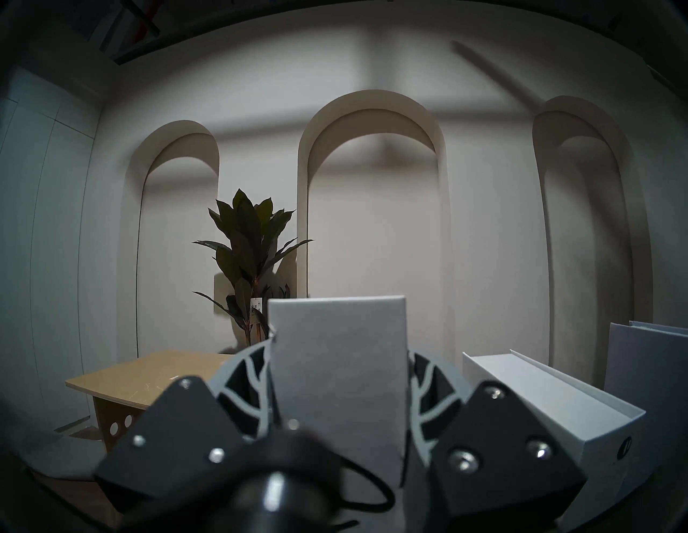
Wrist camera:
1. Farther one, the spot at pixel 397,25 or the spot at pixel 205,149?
I think the spot at pixel 205,149.
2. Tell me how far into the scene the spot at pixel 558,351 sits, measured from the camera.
Depth: 1.33 m.
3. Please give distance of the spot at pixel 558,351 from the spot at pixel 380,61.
About 1.99 m, straight-line.
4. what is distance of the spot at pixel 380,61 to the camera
I'd estimate 1.40 m.
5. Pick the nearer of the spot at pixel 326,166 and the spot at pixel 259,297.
I'd say the spot at pixel 259,297.
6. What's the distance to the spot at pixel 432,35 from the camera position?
It's 1.37 m away.
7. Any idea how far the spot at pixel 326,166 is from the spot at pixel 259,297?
0.89 m or so.
